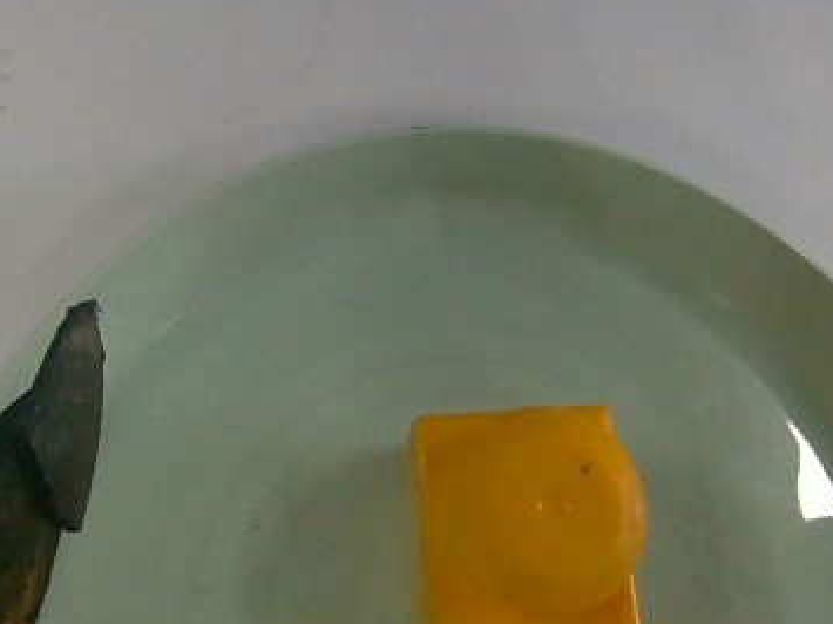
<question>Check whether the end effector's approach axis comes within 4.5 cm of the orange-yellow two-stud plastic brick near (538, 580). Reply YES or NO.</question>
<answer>YES</answer>
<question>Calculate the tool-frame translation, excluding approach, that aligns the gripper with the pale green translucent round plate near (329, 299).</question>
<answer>left: 0.8 in, then down: 1.7 in</answer>
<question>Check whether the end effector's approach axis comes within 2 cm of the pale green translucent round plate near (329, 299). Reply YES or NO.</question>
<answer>NO</answer>
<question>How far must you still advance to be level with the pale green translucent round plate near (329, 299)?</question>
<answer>3.0 in</answer>
